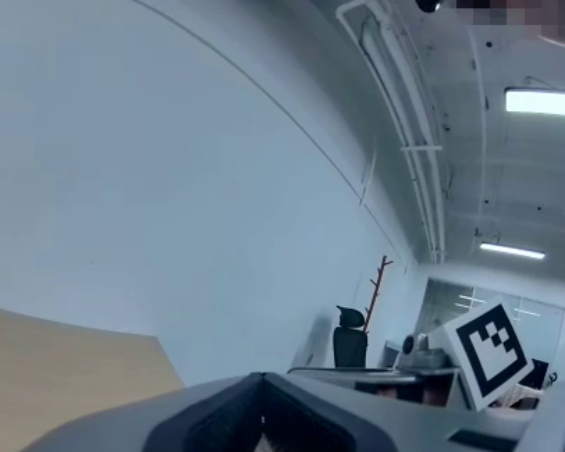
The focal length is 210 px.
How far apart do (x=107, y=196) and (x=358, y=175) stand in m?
1.847

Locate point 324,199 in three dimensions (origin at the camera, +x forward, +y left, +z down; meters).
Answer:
(1.536, -0.305, -0.193)

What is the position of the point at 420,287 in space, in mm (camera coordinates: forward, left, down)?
(4080, -3046, 1208)

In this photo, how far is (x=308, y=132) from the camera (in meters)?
1.372

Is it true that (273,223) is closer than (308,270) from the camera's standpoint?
Yes

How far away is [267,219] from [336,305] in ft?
3.633

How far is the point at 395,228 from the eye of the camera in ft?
9.157

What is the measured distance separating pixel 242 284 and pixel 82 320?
751 millimetres

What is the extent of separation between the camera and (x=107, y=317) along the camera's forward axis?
1.939ft

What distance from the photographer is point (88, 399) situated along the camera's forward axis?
24.9 centimetres

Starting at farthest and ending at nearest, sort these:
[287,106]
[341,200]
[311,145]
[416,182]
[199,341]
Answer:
[416,182]
[341,200]
[311,145]
[287,106]
[199,341]

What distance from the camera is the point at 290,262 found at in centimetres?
130.3

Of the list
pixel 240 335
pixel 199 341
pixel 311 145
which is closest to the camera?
pixel 199 341

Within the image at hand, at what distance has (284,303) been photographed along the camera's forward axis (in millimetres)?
1289

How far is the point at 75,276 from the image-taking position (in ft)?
1.715

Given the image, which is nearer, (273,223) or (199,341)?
(199,341)

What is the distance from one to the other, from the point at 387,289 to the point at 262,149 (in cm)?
267.8

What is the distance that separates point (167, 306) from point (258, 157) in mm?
851

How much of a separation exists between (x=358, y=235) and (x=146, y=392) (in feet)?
6.358

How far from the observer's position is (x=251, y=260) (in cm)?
108.6

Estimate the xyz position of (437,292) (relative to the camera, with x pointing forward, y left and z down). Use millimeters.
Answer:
(3991, -3460, 1313)

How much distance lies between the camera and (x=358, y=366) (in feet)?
4.380
